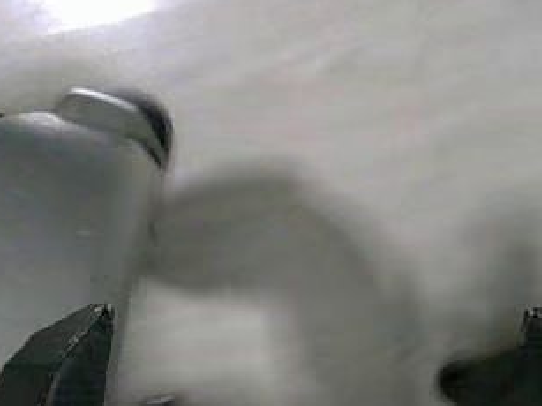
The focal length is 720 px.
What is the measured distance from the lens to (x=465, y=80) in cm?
63.2

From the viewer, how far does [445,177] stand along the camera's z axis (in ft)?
2.12

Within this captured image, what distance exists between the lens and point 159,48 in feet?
1.96

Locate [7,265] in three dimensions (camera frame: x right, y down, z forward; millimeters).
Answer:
(-52, 12, 141)

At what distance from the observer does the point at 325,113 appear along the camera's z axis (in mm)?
624

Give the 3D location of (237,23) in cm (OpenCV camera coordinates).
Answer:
(-2.9, -14.8, 60.3)

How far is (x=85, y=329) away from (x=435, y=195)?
58.2 centimetres

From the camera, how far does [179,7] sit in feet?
1.95

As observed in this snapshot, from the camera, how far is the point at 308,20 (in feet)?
2.00

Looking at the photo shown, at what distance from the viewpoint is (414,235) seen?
25.98 inches

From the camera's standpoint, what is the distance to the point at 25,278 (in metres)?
0.14

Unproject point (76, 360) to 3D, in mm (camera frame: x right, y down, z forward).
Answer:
(-25, 20, 89)

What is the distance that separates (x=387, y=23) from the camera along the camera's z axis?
617 mm
